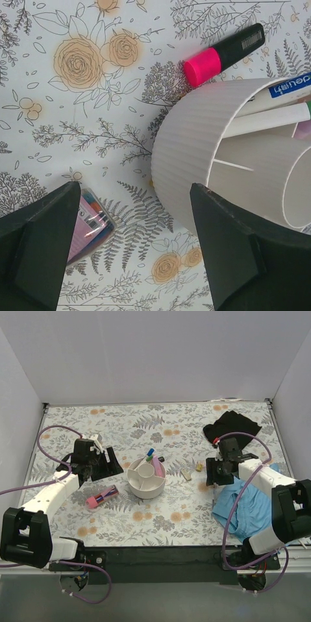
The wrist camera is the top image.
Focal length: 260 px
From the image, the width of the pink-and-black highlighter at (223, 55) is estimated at 28mm.
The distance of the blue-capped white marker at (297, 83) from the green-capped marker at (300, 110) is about 19mm.
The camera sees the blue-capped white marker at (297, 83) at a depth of 169mm.
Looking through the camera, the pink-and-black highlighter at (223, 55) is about 243mm away.
